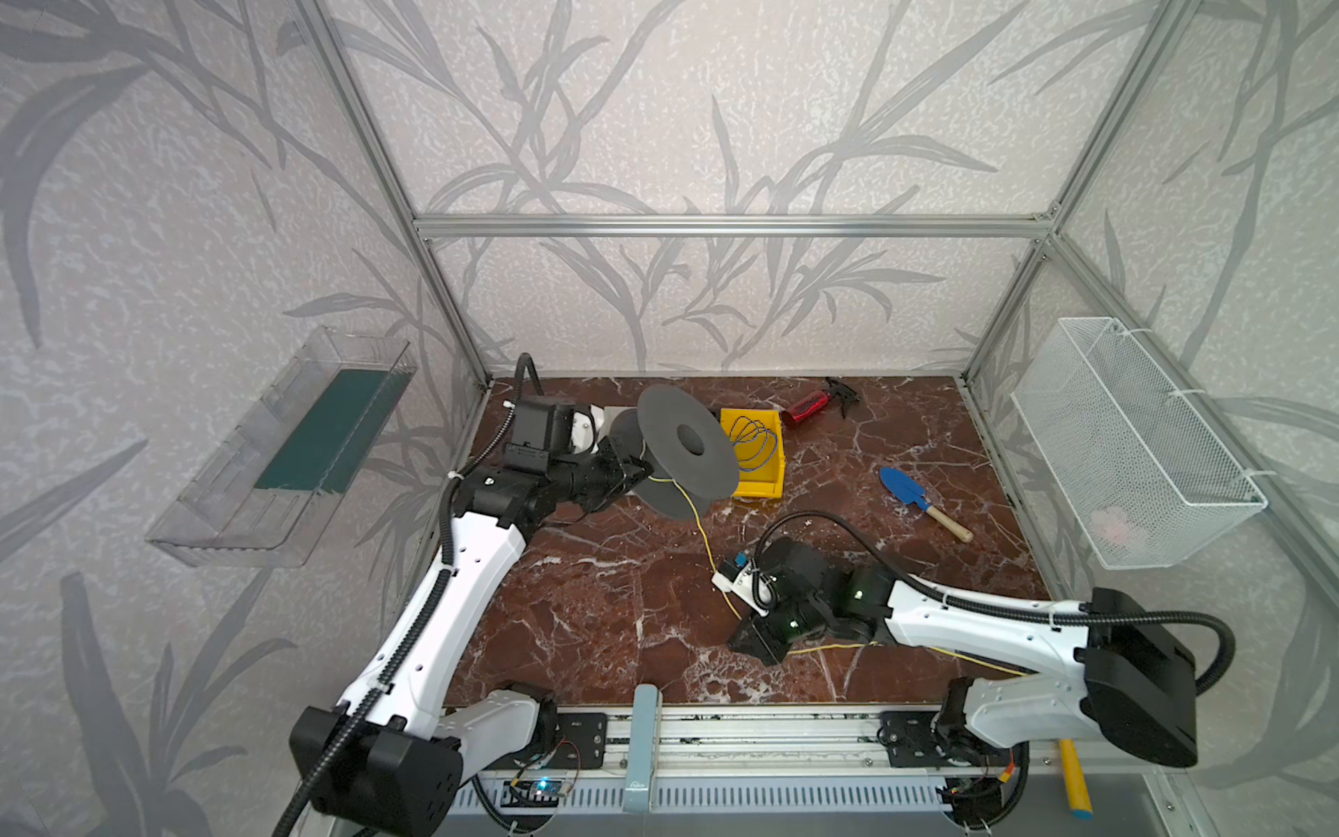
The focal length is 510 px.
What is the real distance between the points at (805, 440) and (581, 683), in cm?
63.8
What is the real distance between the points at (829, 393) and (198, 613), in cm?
107.4
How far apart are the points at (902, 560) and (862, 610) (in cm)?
41.4
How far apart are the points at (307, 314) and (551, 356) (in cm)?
54.2
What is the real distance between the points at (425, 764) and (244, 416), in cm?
51.1
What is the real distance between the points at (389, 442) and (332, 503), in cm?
33.3
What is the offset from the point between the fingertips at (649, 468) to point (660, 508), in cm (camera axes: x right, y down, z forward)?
1.9, 5.3, -2.7
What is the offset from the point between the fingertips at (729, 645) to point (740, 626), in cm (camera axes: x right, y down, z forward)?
1.4, -4.5, -4.2
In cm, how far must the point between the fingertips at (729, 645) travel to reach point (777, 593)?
10.8
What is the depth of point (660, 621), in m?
0.87
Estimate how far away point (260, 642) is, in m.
0.66
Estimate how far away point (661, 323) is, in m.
1.17
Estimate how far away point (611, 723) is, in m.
0.77
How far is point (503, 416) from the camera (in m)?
1.17
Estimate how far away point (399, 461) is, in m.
0.97
